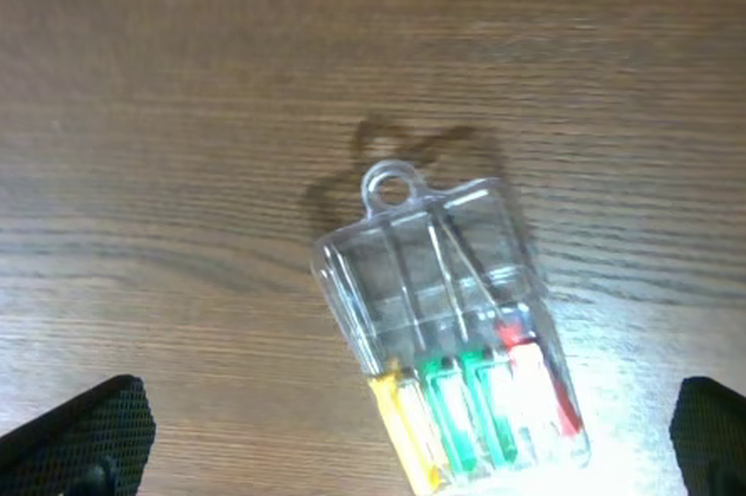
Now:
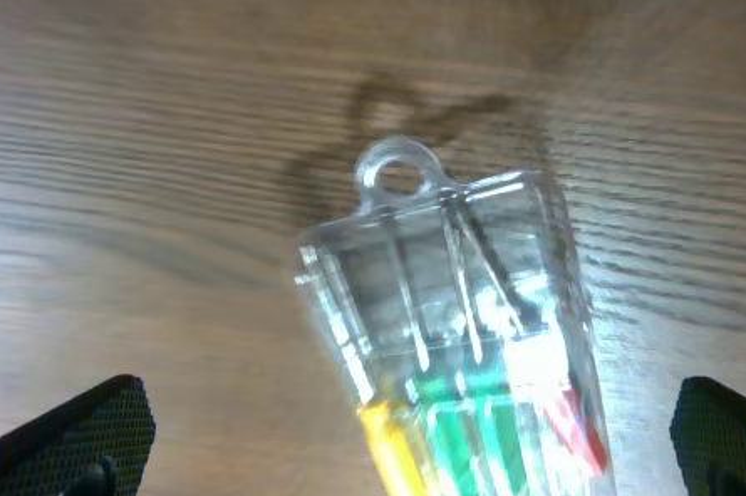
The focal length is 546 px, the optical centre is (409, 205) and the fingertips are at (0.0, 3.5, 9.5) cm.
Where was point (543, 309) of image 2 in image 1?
[514, 293]
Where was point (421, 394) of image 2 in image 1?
[420, 367]
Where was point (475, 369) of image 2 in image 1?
[463, 345]
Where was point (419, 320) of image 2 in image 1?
[416, 307]
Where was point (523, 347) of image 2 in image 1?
[501, 325]
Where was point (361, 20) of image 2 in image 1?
[359, 79]
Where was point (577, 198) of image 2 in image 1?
[531, 202]
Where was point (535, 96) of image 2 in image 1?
[490, 124]
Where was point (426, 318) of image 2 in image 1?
[421, 306]
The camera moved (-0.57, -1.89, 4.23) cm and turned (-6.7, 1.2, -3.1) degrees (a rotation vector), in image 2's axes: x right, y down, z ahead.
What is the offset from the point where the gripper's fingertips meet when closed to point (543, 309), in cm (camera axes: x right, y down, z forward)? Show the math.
Match in image 1: (514, 293)
Lens distortion: small
Corrected for the turn = (514, 293) rotated by (6.7, -1.2, 3.1) degrees = (498, 233)
Disparity in y = 233 - 309 = -76 px
Pixels from centre = 233 - 205 = 28 px
Depth = (focal length * move down - pixels from centre * move ahead) / disparity = (546 * (-1.89) - 28 * 4.23) / (-76) = (-1031.94 - 118.44) / (-76) = -1150.38 / (-76) = 15.1 cm
Right of the camera = (x - centre x) * depth / focal length = (543 - 409) * 15.1 / 546 = 3.7 cm
Down from the camera = (y - centre y) * depth / focal length = (309 - 205) * 15.1 / 546 = 2.9 cm
From the fingertips = (right, down, depth) - fingertips = (3.7, 2.9, 15.1) - (0.0, 3.5, 9.5) = (3.7, -0.6, 5.6) cm
Between the fingers? no
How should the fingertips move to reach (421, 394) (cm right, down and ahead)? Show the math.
Match in image 1: (420, 367)
Lens distortion: small
Corrected for the turn = (420, 367) rotated by (6.7, -1.2, 3.1) degrees = (402, 300)
Disparity in y = 300 - 394 = -94 px
Pixels from centre = 300 - 205 = 95 px
Depth = (focal length * move down - pixels from centre * move ahead) / disparity = (546 * (-1.89) - 95 * 4.23) / (-94) = (-1031.94 - 401.85) / (-94) = -1433.79 / (-94) = 15.3 cm
Right of the camera = (x - centre x) * depth / focal length = (421 - 409) * 15.3 / 546 = 0.3 cm
Down from the camera = (y - centre y) * depth / focal length = (394 - 205) * 15.3 / 546 = 5.3 cm
From the fingertips = (right, down, depth) - fingertips = (0.3, 5.3, 15.3) - (0.0, 3.5, 9.5) = (0.3, 1.8, 5.8) cm
Between the fingers? no
